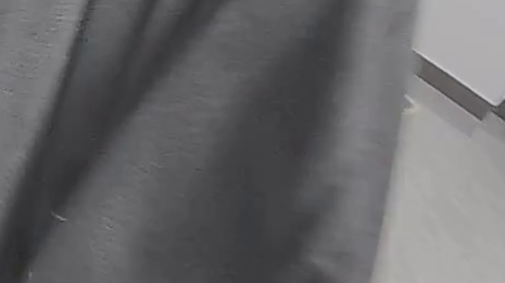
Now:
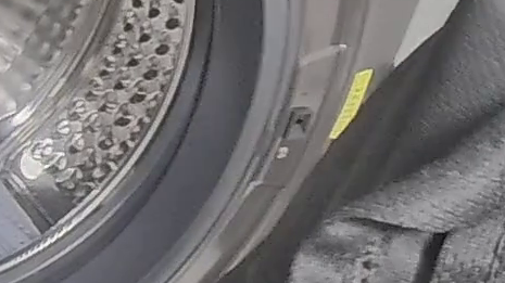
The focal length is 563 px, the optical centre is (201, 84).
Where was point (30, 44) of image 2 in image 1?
out of view
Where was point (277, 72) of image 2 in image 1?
out of view
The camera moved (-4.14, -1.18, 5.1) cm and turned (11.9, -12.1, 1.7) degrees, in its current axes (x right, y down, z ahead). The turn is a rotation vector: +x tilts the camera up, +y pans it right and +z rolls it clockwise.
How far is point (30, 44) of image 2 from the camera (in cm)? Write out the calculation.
Same point in image 1: out of view, so can't triangulate
Estimated depth ≈ 58.2 cm
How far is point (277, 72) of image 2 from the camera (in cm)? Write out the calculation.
Same point in image 1: out of view, so can't triangulate
Estimated depth ≈ 32.8 cm
